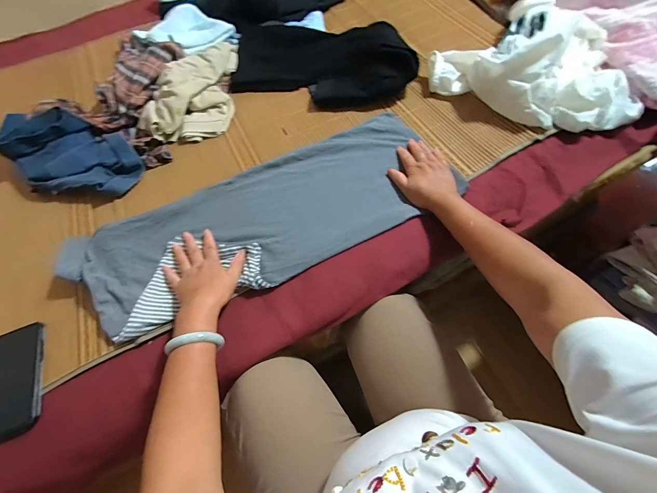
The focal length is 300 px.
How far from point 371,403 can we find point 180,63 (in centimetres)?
82.0

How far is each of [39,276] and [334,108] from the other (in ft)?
2.212

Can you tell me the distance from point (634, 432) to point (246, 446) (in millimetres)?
444

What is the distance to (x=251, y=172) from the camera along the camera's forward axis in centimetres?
61.2

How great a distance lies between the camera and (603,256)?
1.694 ft

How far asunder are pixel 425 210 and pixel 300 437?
0.417 metres

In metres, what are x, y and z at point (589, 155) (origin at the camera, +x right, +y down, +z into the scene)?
(0.472, -0.164, 0.535)

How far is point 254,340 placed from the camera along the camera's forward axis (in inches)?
18.52

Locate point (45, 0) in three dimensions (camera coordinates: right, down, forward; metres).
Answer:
(-1.199, -1.043, 1.255)

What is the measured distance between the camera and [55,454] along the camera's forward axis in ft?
1.393

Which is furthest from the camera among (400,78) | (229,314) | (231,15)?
(231,15)

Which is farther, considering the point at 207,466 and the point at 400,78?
the point at 400,78

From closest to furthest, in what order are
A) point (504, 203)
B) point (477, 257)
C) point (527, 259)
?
point (527, 259)
point (477, 257)
point (504, 203)

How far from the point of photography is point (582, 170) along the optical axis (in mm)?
525

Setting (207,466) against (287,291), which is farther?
(287,291)

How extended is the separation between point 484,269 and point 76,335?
0.647 meters

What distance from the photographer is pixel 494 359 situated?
2.588 feet

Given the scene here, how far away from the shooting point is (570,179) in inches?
20.58

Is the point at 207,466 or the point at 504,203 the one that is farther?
the point at 504,203

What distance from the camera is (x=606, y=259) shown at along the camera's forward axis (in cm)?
51.3

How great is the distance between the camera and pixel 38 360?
0.469 metres

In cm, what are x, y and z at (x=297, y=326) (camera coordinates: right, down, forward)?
(-5.0, 13.0, 48.3)

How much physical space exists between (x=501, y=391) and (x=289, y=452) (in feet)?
1.986
